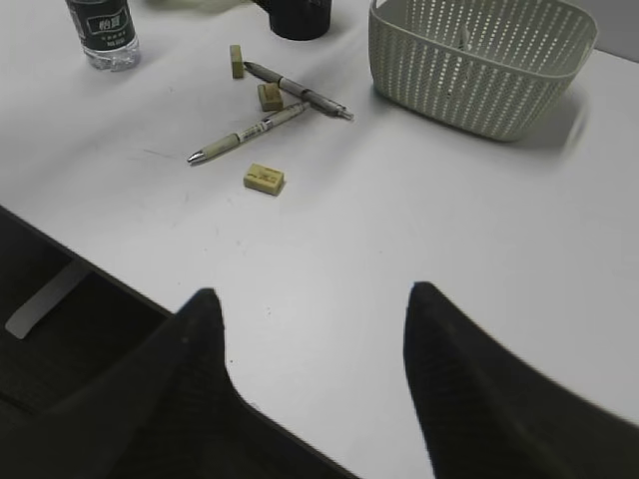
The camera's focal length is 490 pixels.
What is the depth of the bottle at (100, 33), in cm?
49.0
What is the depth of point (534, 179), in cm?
46.8
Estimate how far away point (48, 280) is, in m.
1.133
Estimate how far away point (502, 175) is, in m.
0.470
